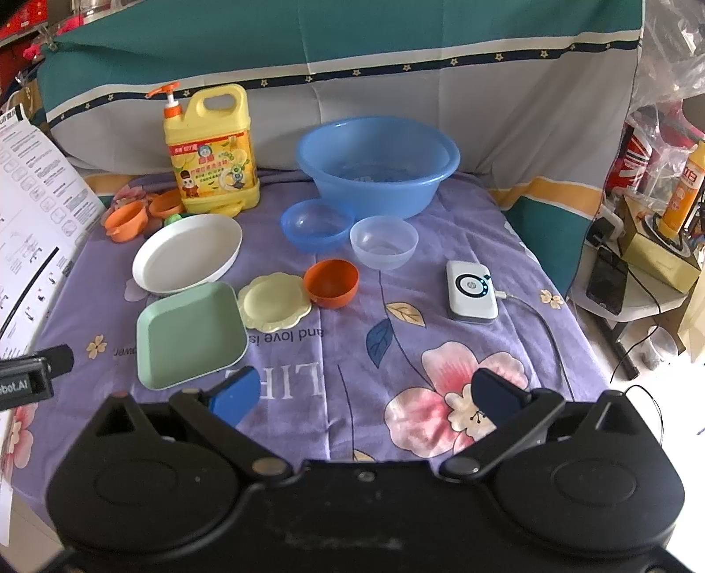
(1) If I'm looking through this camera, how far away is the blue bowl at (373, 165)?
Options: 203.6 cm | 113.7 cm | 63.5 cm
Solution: 63.5 cm
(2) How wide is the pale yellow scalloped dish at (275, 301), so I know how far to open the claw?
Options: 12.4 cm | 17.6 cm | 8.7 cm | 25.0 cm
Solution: 8.7 cm
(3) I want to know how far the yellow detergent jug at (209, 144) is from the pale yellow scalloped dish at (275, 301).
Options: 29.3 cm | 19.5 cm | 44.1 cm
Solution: 29.3 cm
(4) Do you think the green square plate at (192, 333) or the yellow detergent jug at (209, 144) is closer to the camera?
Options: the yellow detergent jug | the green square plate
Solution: the green square plate
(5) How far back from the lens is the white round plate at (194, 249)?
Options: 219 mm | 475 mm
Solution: 475 mm
